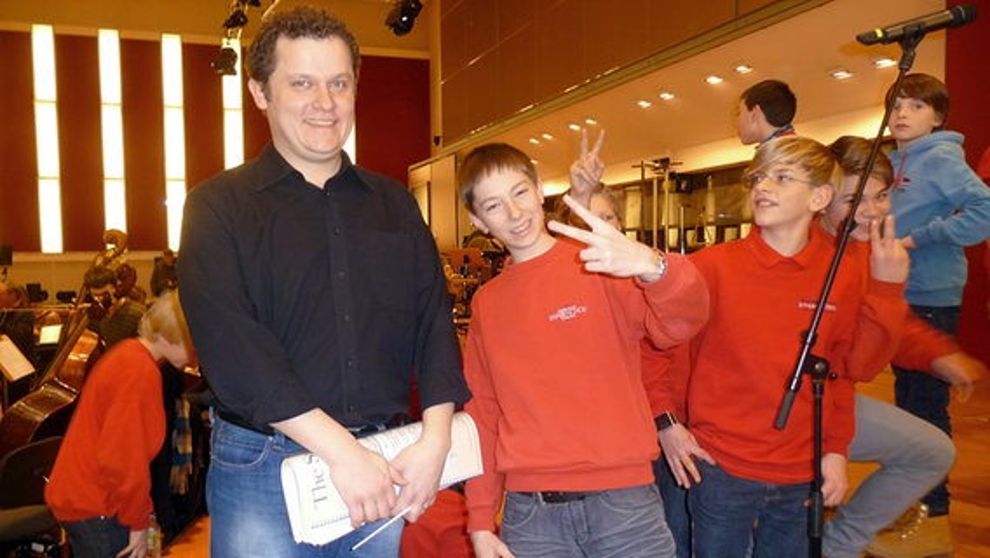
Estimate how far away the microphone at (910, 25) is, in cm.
182.2
